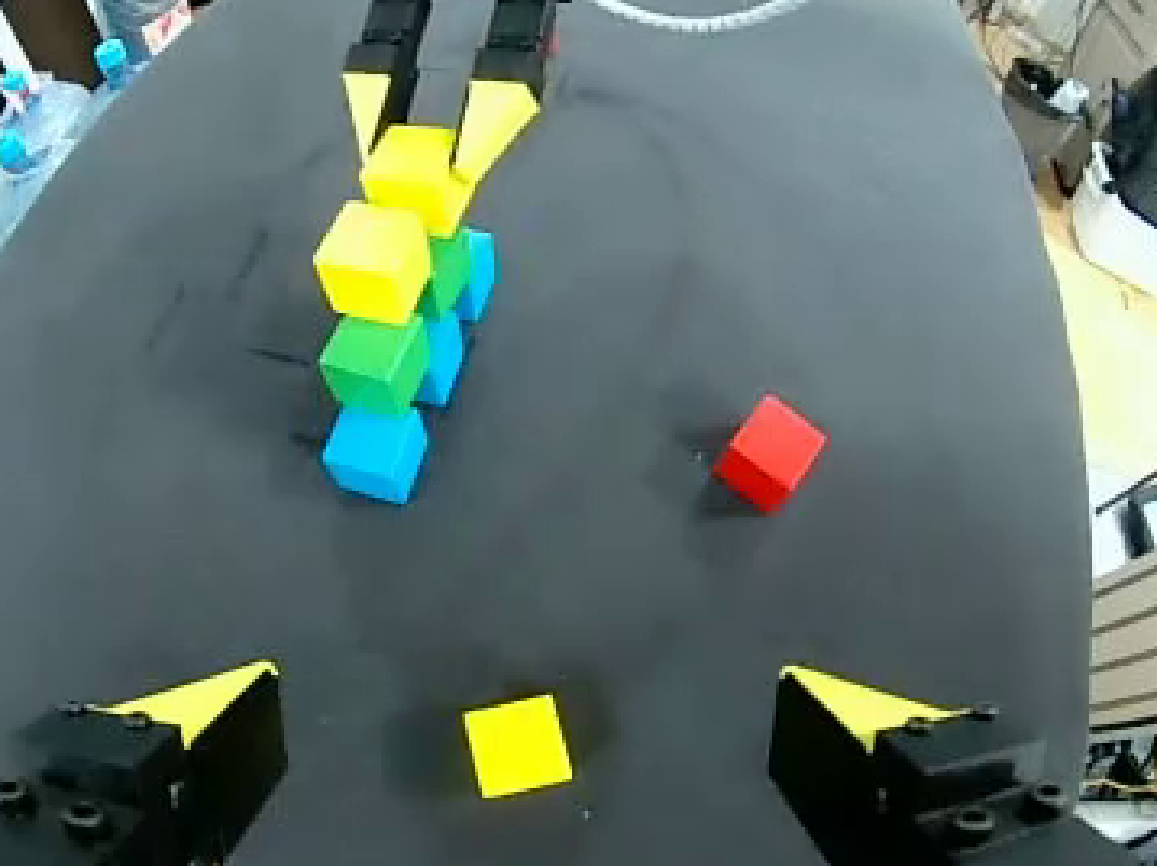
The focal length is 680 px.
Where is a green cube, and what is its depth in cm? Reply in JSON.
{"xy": [376, 363], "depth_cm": 23.6}
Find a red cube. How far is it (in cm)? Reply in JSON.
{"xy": [777, 444], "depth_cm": 25.5}
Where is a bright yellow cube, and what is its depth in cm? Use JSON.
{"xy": [405, 172], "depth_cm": 22.7}
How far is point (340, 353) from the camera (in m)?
0.24
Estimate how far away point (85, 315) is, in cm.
32.6
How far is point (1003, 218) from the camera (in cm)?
35.5
